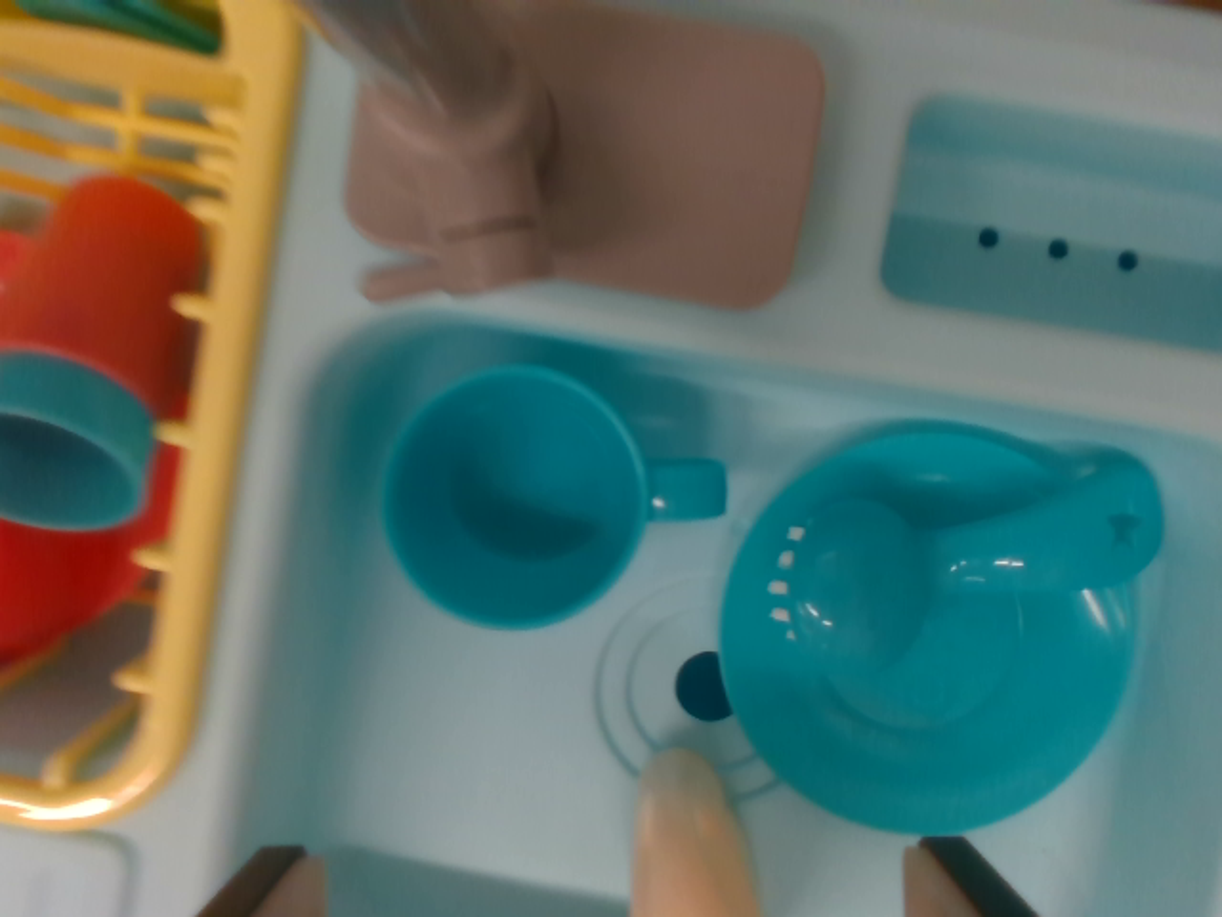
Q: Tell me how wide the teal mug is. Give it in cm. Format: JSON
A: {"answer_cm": 5.8}
